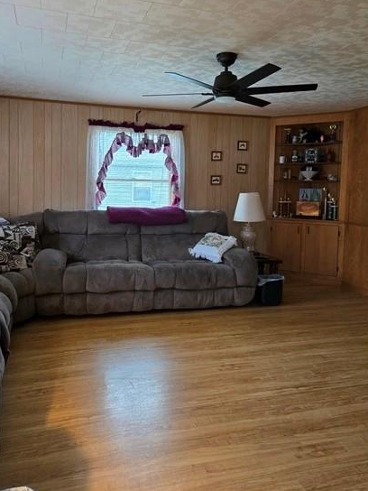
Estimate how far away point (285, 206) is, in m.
5.840
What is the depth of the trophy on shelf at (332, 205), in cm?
543.8
